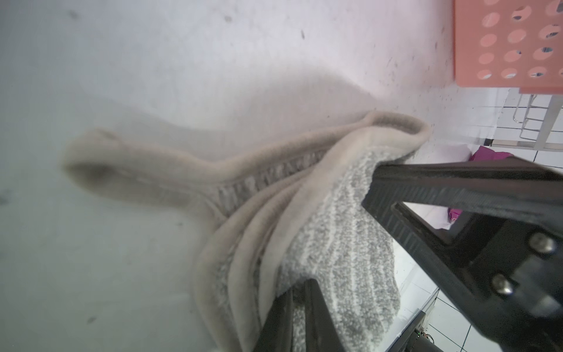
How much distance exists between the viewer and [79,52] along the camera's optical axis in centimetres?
3.7

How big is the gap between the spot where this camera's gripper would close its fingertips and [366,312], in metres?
0.054

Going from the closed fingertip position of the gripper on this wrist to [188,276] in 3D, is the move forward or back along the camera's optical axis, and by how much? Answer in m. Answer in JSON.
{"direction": "back", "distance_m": 0.032}

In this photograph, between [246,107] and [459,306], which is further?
[459,306]

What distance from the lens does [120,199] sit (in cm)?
4.7

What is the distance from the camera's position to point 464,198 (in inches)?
3.29

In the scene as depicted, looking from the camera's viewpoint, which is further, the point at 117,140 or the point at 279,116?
the point at 279,116

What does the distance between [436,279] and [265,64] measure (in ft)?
0.365

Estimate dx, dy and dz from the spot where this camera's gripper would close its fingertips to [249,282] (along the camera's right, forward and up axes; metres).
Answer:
(-0.014, -0.023, 0.014)

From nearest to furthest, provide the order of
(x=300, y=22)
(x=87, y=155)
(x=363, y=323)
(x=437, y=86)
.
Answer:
(x=87, y=155) → (x=300, y=22) → (x=363, y=323) → (x=437, y=86)

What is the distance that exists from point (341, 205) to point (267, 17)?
0.237ft

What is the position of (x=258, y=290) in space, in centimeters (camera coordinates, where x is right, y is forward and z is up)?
(-1.0, 7.4, -4.1)

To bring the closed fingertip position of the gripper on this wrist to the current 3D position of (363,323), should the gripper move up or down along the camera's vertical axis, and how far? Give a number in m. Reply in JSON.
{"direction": "down", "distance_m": 0.027}

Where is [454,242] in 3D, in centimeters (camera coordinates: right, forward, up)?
(8.1, 9.4, -3.0)

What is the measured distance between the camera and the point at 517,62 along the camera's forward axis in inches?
5.55

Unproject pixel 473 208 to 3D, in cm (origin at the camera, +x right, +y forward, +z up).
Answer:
(7.8, 8.2, -1.3)

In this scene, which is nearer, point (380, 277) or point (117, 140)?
point (117, 140)

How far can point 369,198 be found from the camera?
100 mm

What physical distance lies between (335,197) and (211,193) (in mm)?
52

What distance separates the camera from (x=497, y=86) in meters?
0.160

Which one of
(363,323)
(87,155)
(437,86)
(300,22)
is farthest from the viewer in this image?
(437,86)

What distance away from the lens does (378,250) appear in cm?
11.3

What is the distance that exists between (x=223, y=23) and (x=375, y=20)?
74mm

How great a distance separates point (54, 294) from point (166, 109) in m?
0.047

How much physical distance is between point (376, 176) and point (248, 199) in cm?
6.4

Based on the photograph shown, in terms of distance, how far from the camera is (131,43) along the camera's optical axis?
0.041 metres

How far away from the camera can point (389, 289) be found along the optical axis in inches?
4.83
